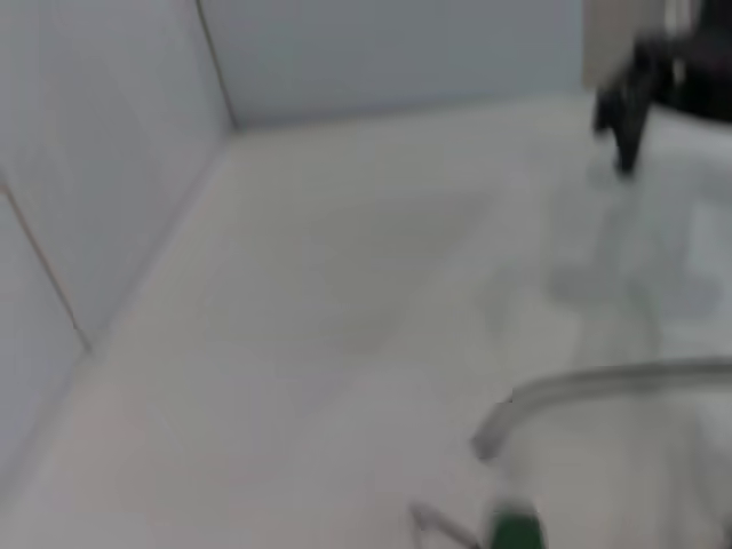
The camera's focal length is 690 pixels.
Q1. Does the surface at (448, 370) appear deeper in the image than the surface at (284, 188)? Answer yes or no.
A1. no

Q2. Let me know the depth of the surface at (692, 339). Answer in cm.
A2. about 42.6 cm

Q3. The surface at (495, 311) is further than the surface at (498, 477) by how much? Answer in cm.
A3. about 10.8 cm

Q4. Along the viewing direction, how far away is the surface at (92, 151)? Answer in cm.
A4. about 47.8 cm

Q5. In this picture, how far from the camera is the surface at (127, 492)? Answer in cm.
A5. about 40.1 cm

